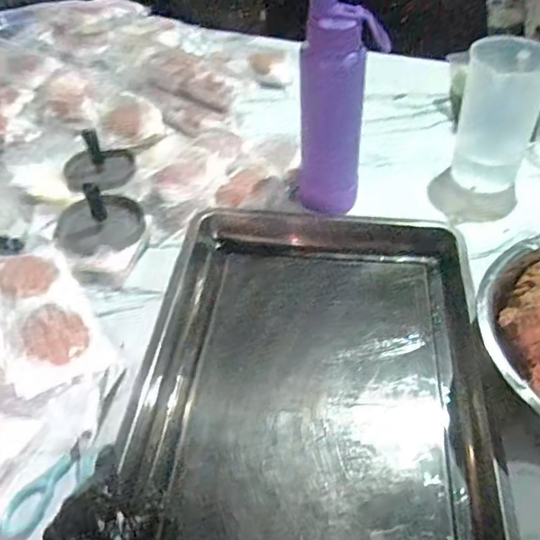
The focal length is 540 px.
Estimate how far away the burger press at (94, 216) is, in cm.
75.8
